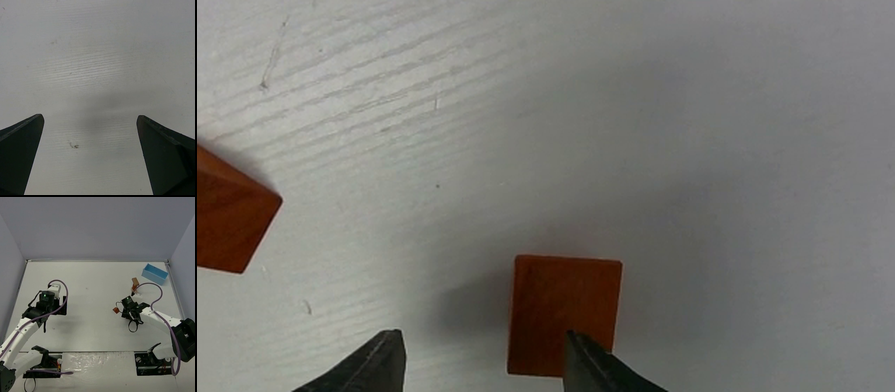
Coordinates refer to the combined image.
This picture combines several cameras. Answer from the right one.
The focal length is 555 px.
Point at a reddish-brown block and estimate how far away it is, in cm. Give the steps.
Pixel: (563, 316)
Endpoints: (560, 376), (568, 258)
Apparent size = √((568 − 560)² + (376 − 258)²) = 118 px
Real size ≈ 3.3 cm
Distance from the camera = focal length × real size / apparent size = 555 × 3.3 / 118 = 15.5 cm
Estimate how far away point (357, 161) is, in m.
0.161
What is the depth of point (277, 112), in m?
0.158
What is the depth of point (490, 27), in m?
0.150
